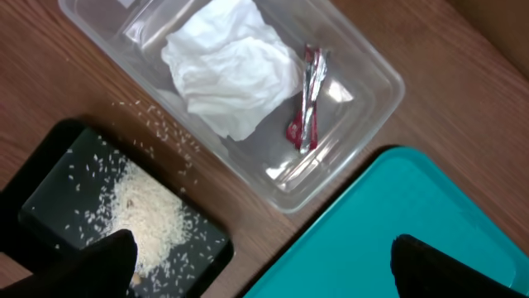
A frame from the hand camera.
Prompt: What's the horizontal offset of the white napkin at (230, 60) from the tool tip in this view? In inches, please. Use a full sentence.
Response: To line the gripper up with the white napkin at (230, 60), it needs to move 1.7 in to the left.

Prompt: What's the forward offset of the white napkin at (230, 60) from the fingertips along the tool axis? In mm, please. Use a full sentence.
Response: The axial distance from the jaws to the white napkin at (230, 60) is 270 mm.

